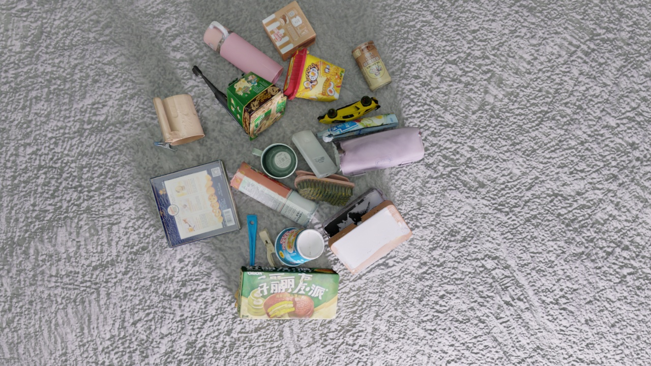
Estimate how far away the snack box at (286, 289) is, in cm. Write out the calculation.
Edges: (235, 295), (337, 295)
Actual size parallel to the image plane ≈ 24.9 cm
Size in the image = 337 − 235 = 102 px
Focal length ≈ 470 px
Depth = focal length × actual size ÷ size in the image = 470 × 24.9 ÷ 102 = 114.7 cm
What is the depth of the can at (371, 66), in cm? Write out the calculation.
Edges: (360, 44), (382, 86)
Actual size parallel to the image plane ≈ 11.7 cm
Size in the image = √((382 − 360)² + (86 − 44)²) = 47 px
Depth = focal length × actual size ÷ size in the image = 470 × 11.7 ÷ 47 = 117.0 cm
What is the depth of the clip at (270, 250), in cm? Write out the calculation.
Edges: (262, 229), (275, 266)
Actual size parallel to the image plane ≈ 9.9 cm
Size in the image = √((275 − 262)² + (266 − 229)²) = 39 px
Depth = focal length × actual size ÷ size in the image = 470 × 9.9 ÷ 39 = 119.3 cm
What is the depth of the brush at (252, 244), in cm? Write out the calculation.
Edges: (251, 214), (237, 307)
Actual size parallel to the image plane ≈ 23.6 cm
Size in the image = √((251 − 237)² + (307 − 214)²) = 94 px
Depth = focal length × actual size ÷ size in the image = 470 × 23.6 ÷ 94 = 118.0 cm
